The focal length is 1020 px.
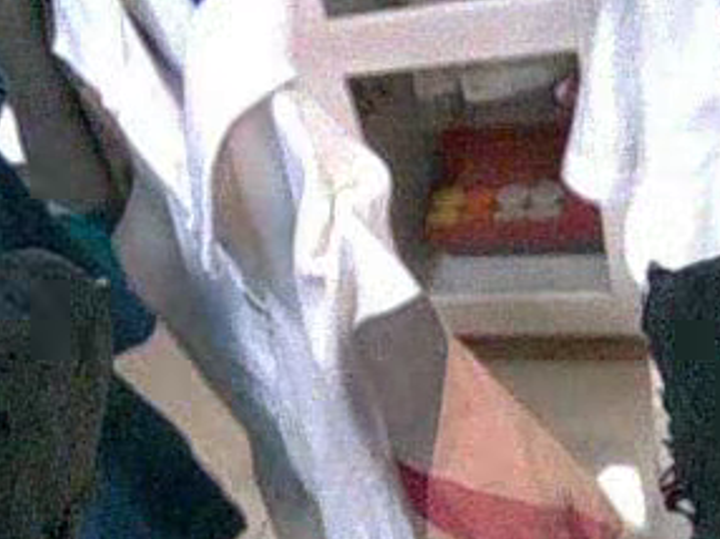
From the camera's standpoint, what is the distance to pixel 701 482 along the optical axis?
9.7cm

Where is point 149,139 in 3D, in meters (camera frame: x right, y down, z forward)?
(-0.083, -0.051, 0.399)

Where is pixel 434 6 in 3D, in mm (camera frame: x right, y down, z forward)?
(73, -259, 999)

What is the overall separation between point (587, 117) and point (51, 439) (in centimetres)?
46.7

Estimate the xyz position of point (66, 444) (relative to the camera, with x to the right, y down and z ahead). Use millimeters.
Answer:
(-24, 14, 83)

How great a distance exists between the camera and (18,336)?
3.18 inches

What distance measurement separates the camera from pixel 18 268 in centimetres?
8.9

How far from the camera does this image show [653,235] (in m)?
0.499

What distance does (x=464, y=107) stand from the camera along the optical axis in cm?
124.0

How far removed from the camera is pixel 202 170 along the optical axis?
290mm

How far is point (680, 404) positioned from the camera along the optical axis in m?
0.100

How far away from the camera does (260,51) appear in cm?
28.8

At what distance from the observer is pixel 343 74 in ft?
3.567
